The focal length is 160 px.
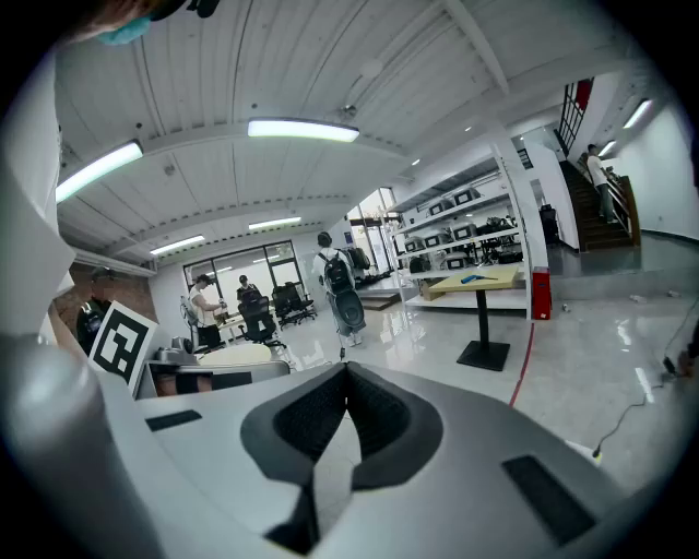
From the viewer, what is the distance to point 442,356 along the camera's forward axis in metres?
1.44

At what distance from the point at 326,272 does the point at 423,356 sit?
1.45 m

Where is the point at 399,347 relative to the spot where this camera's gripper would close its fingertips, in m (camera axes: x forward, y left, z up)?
(1.766, -0.615, -0.724)

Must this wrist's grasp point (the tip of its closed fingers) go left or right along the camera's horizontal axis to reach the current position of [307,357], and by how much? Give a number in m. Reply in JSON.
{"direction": "left", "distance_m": 0.601}

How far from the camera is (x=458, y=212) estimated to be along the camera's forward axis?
6.651 feet

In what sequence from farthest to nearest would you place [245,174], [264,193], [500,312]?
1. [264,193]
2. [245,174]
3. [500,312]

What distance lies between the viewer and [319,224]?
528.3 cm

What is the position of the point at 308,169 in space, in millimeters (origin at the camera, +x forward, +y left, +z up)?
(2466, 684, 1941)

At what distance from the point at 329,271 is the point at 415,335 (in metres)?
1.39

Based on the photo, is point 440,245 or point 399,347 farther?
point 440,245

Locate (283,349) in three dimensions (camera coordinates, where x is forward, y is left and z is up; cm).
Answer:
(274.8, 117.0, -119.9)

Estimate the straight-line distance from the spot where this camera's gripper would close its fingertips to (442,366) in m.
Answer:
1.63

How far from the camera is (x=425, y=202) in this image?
270.0 cm

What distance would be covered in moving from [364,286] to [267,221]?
373.5 centimetres

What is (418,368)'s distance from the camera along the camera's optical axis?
140.1 centimetres

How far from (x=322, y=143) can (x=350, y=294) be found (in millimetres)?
2139

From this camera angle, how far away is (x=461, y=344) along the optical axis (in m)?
1.49

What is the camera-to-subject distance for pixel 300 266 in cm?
497.4

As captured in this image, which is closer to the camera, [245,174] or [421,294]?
[245,174]

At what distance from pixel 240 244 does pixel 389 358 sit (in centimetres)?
476.7

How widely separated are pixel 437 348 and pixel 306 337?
7.677ft

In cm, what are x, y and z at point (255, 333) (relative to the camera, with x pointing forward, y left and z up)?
(240.4, 150.7, -81.1)

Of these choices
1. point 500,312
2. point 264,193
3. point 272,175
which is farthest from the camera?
point 264,193

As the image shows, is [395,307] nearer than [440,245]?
No

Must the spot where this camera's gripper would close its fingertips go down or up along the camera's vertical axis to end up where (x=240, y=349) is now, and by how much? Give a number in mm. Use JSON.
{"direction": "down", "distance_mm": 388}

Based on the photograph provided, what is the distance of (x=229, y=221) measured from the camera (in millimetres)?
3115

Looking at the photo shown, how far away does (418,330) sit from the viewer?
83.95 inches
